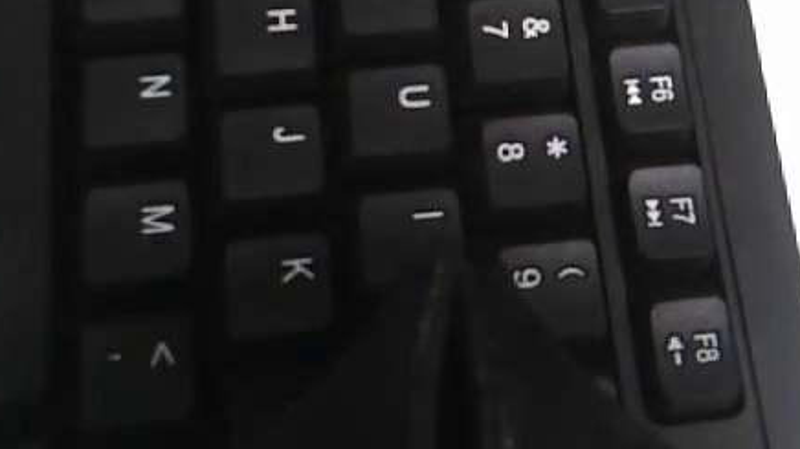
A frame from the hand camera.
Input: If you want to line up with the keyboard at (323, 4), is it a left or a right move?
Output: left
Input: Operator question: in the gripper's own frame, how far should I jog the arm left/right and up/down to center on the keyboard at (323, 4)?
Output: 0.8 in to the left; 1.6 in up
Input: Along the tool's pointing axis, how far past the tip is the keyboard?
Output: 1.4 in
